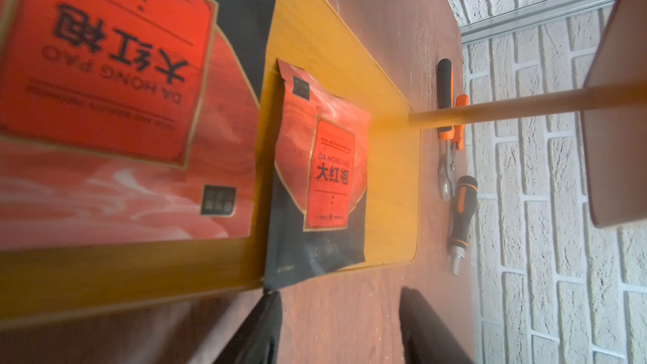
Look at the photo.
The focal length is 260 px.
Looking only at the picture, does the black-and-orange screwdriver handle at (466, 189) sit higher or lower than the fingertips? Higher.
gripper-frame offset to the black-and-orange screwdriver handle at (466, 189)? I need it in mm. 197 millimetres to the right, then 143 millimetres down, then 278 millimetres forward.
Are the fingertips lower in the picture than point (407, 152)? Yes.
